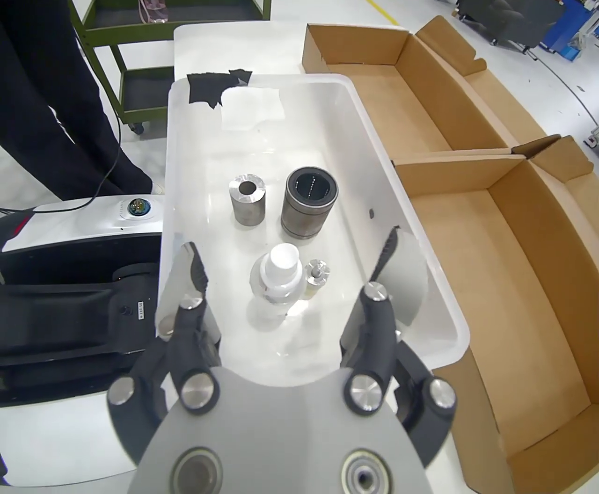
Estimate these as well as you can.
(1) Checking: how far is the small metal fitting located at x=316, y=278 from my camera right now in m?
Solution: 0.202
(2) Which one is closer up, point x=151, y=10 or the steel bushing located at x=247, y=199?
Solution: steel bushing located at x=247, y=199
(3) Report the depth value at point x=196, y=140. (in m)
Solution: 0.283
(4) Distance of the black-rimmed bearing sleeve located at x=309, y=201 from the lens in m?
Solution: 0.209
